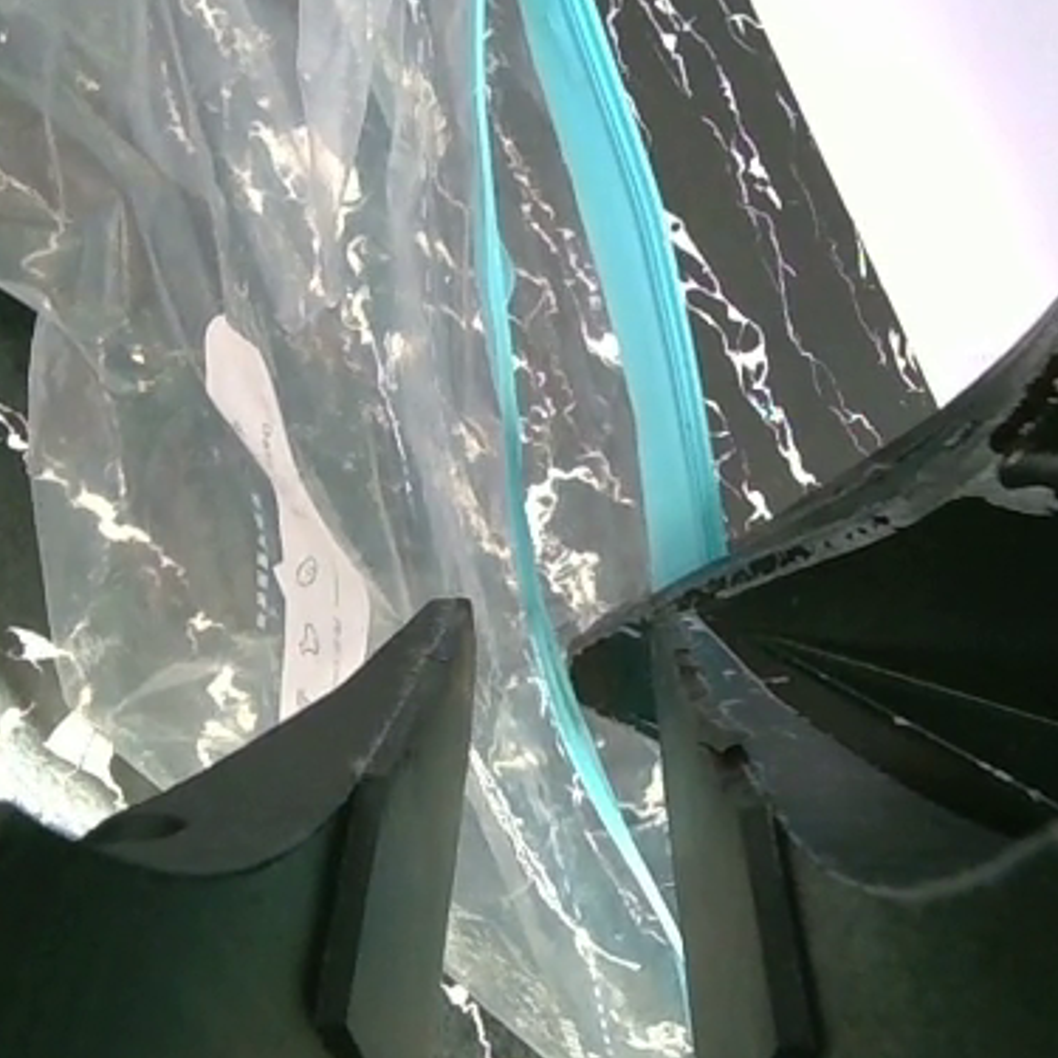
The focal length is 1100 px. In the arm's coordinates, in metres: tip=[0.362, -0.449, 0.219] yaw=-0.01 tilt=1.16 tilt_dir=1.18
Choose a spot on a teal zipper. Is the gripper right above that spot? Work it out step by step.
Teal zipper: at (613, 204)
Spot straight below the gripper: (79, 640)
Offset right in the picture ≈ -0.006 m (measured parallel to the ground, though from here the point appears right of the landing spot)
Offset up in the picture ≈ 0.054 m
Picture right, in the arm's axes = (cos(yaw), sin(yaw)) = (cos(-0.01), sin(-0.01)) = (1.000, -0.010)
Picture up, in the arm's axes = (-sin(yaw), cos(yaw)) = (0.010, 1.000)
Move = offset right × picture right + offset up × picture up = -0.006 × (1.000, -0.010) + 0.054 × (0.010, 1.000) = (-0.005, 0.054) m
Target = tip + move = (0.362, -0.449) + (-0.005, 0.054) = (0.357, -0.395) m
Distance to move = √((-0.005)² + 0.054²) = 0.054 m
Lined up (within 0.02 m)? 0.054 ≥ 0.02, so no
